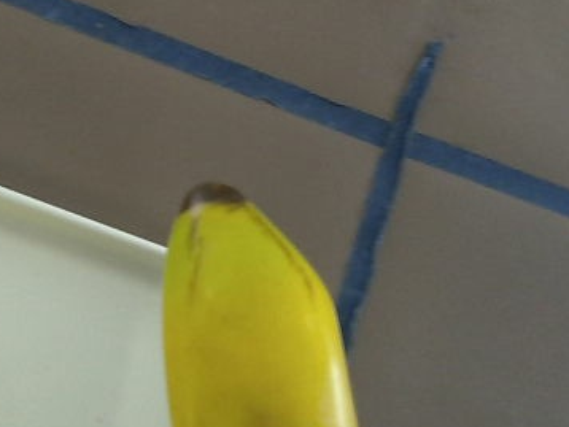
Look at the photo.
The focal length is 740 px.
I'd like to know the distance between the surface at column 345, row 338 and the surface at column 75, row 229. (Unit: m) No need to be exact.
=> 0.10 m.
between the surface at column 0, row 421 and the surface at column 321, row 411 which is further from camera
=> The surface at column 0, row 421.
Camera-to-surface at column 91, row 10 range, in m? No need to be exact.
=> 0.24 m.
